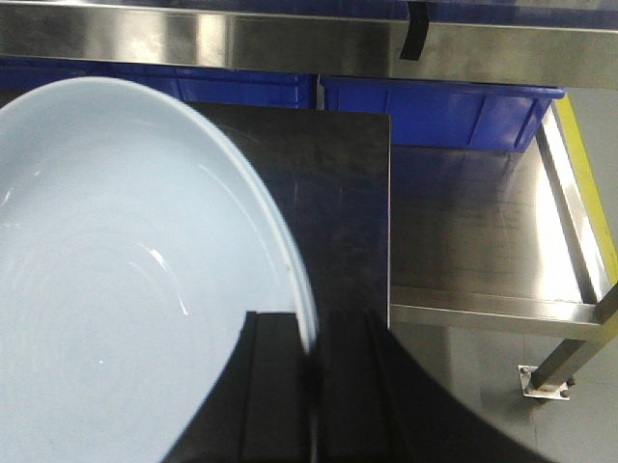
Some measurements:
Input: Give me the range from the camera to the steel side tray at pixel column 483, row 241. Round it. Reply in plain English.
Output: About 93 centimeters.
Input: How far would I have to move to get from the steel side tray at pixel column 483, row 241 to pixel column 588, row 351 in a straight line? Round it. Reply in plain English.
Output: About 26 centimeters.
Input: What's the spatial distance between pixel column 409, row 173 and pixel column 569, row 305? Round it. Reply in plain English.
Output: About 41 centimeters, straight-line.
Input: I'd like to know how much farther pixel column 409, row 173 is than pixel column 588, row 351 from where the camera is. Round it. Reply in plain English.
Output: Depth difference is 21 centimeters.
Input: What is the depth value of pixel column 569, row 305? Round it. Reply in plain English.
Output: I'd say 82 centimeters.
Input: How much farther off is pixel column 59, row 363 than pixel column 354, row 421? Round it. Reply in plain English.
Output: by 8 centimeters
